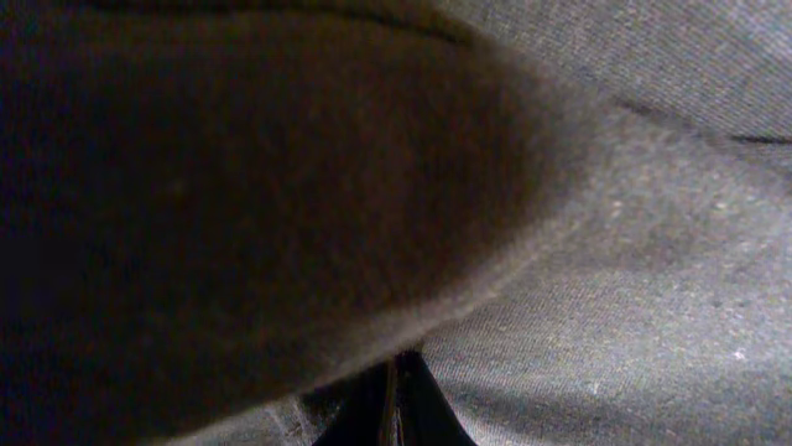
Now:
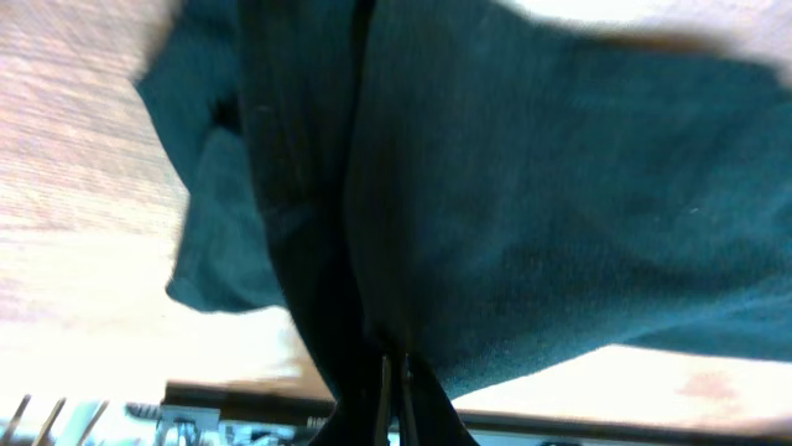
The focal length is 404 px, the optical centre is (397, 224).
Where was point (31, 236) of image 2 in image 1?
out of view
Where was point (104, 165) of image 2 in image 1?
out of view
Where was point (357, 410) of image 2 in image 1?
on the gripper
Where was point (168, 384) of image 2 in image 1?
out of view
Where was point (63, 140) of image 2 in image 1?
out of view
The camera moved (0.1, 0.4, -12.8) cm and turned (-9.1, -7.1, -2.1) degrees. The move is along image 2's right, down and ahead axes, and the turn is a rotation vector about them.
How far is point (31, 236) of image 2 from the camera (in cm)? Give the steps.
In image 1: out of view, so can't triangulate
Estimated depth ≈ 22.3 cm
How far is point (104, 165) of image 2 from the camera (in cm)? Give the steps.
In image 1: out of view, so can't triangulate
Estimated depth ≈ 18.9 cm
